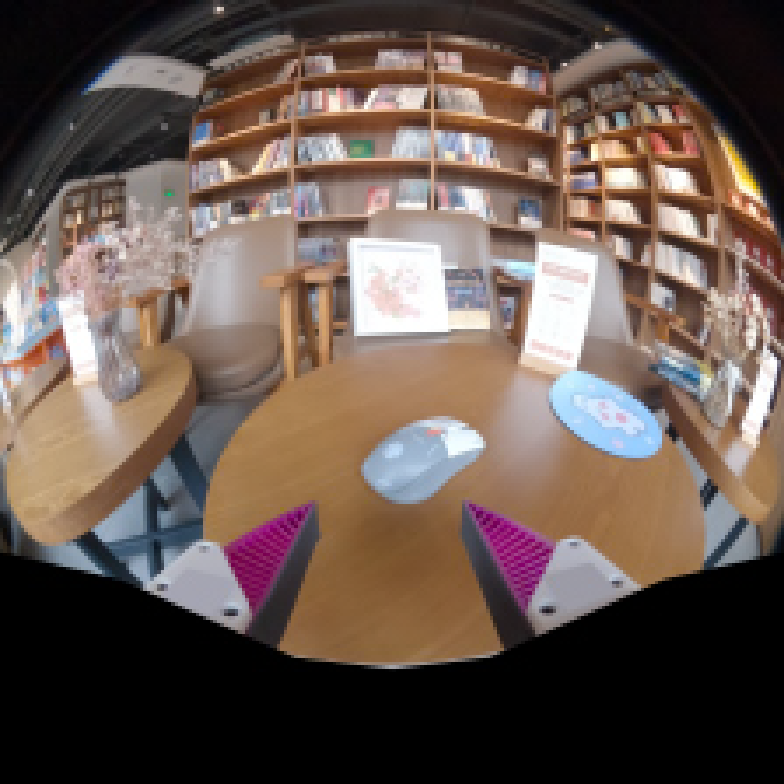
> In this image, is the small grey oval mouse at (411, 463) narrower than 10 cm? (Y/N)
Y
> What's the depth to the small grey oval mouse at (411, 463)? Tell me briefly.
Its depth is about 25.5 cm.
